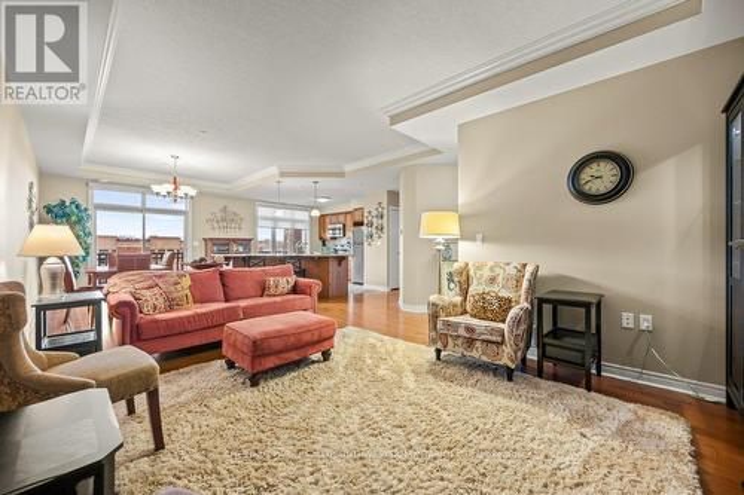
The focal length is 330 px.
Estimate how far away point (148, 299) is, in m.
3.20
